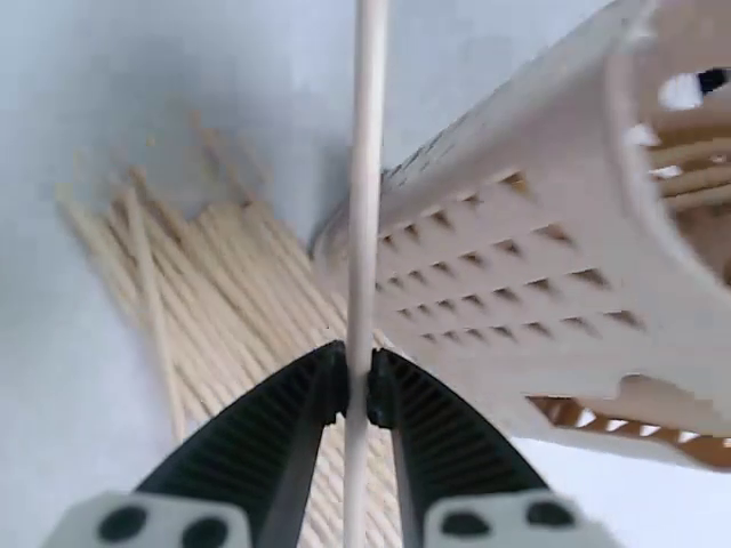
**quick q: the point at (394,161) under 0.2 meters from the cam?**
Nope

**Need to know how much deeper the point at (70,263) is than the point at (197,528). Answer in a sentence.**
Relative to the camera, the point at (70,263) is deeper than the point at (197,528) by 0.146 meters.

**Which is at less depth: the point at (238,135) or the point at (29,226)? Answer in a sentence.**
Checking the point at (238,135) against the point at (29,226), the one with less depth is the point at (29,226).

